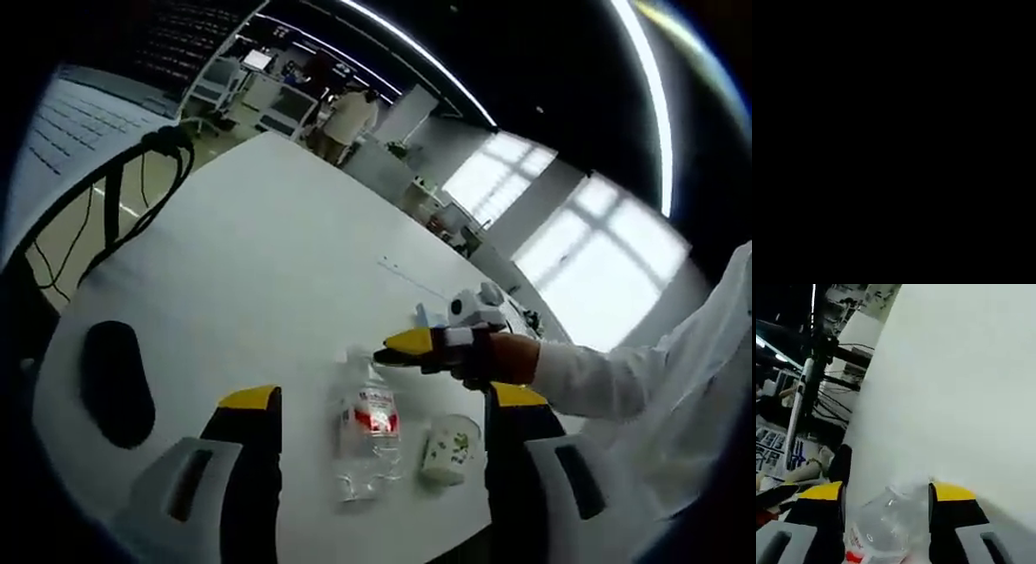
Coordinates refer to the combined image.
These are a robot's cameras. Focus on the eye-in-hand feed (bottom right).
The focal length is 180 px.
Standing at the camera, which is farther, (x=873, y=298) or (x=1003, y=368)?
(x=873, y=298)

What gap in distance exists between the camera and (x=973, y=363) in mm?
153

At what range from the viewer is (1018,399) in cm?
10.7

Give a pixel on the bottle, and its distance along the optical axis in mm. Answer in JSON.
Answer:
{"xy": [878, 532], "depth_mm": 135}

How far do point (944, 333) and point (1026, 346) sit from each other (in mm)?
122

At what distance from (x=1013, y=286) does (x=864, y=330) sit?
179.0 centimetres

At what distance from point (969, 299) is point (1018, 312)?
0.084 meters

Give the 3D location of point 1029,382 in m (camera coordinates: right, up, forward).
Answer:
(0.096, 0.026, 0.100)

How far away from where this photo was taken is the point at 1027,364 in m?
0.102

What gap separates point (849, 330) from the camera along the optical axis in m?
1.589

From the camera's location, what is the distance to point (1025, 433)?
97mm

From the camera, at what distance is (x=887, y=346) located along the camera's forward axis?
0.373 metres

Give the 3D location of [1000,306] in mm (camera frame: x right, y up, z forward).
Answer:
(106, 110, 127)

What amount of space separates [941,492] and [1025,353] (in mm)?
116

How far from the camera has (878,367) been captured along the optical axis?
0.387m

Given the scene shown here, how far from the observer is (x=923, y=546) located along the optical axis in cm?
14.0

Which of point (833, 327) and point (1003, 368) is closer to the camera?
point (1003, 368)

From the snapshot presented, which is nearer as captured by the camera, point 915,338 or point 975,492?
point 975,492
